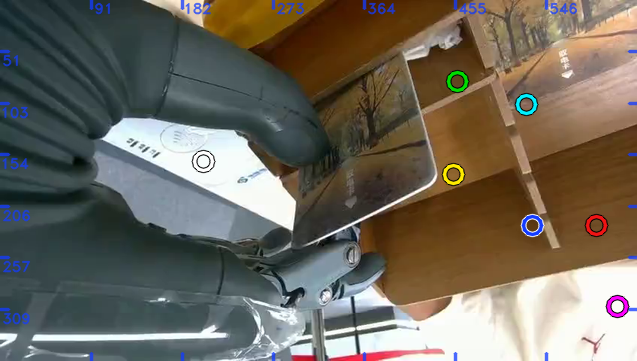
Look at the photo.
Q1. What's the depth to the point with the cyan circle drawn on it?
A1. 0.164 m

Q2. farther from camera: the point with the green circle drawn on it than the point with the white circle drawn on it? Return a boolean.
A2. false

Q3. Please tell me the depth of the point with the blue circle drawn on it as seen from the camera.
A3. 0.172 m

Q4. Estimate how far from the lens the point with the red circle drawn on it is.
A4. 0.157 m

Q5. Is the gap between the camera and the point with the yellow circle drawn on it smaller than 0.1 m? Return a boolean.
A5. false

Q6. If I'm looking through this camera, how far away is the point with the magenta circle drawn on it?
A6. 0.614 m

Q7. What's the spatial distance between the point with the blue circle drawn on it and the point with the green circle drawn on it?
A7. 0.103 m

